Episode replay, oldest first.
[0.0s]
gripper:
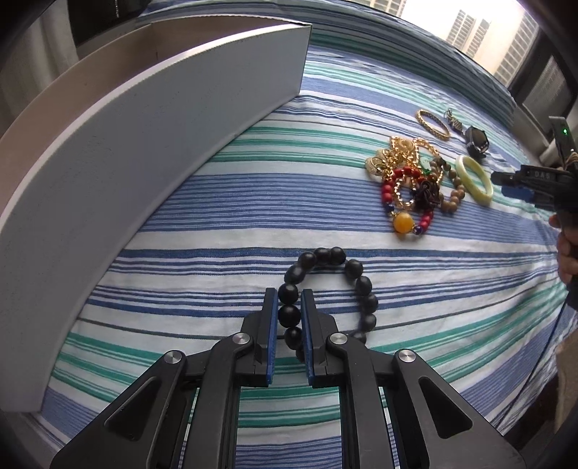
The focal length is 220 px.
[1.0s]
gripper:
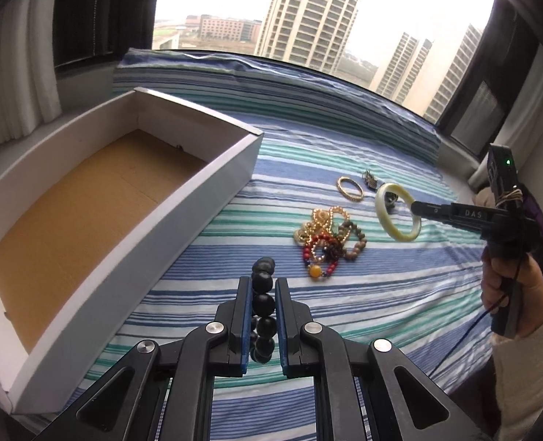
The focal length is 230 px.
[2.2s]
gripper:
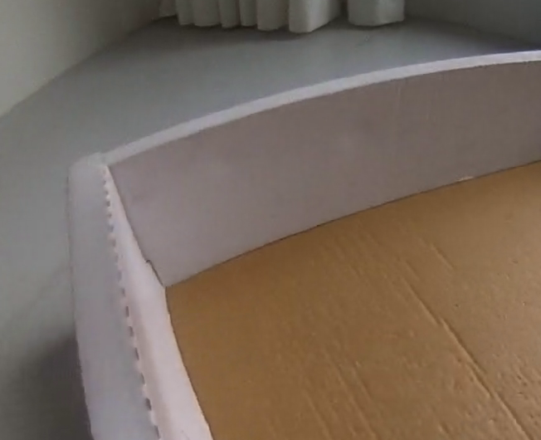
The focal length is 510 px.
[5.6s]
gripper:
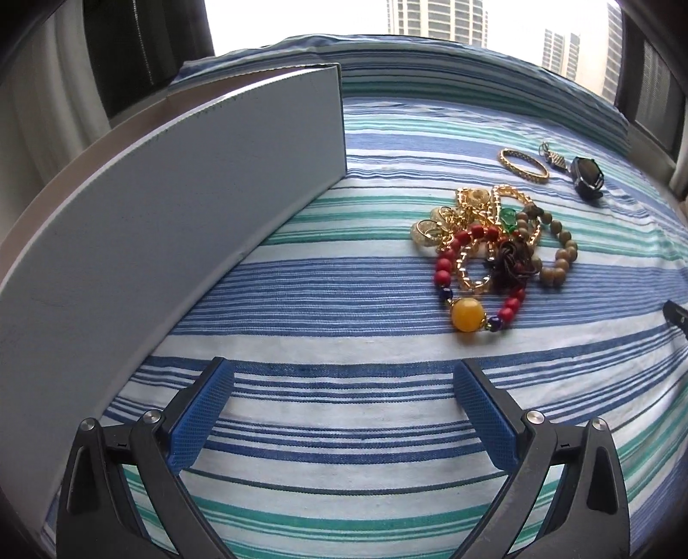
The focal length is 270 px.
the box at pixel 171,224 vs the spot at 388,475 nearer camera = The spot at 388,475
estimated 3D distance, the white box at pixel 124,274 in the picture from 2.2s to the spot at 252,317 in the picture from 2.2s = 0.107 m
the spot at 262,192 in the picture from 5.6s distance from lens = 0.155 m
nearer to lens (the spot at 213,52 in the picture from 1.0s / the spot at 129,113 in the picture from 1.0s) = The spot at 129,113 in the picture from 1.0s
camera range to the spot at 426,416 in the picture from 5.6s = 0.103 m
